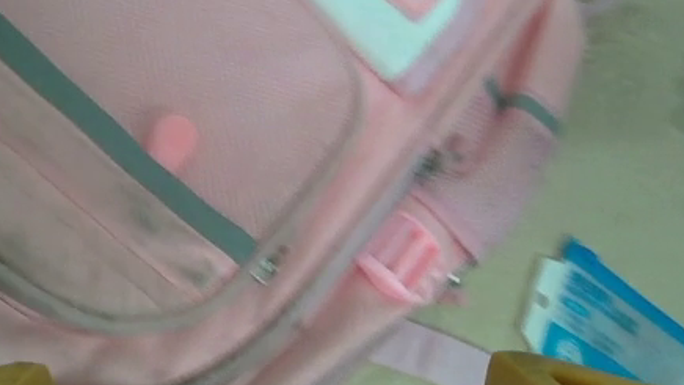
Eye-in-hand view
To blur out the part of the bag located at (162, 85) for privacy, which half of the image can stay sharp, right or left?
right
Hooking the blue-and-white pack located at (587, 319) and towing it leftward across the picture would take it which way, away from the centre or toward the centre?
toward the centre
If I add a logo on one half, which half makes it overlap the blue-and-white pack located at (587, 319), left or right?
right
